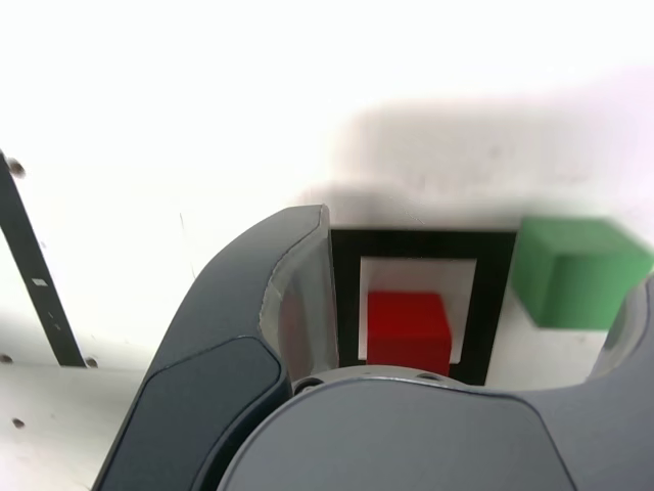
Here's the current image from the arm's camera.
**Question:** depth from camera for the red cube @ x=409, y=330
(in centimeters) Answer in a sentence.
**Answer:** The red cube @ x=409, y=330 sits about 19.3 centimetres away.

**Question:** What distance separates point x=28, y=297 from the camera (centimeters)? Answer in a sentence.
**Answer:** I'd say 25.1 centimetres.

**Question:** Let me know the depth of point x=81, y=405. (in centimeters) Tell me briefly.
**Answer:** 29.2 centimetres from the camera.

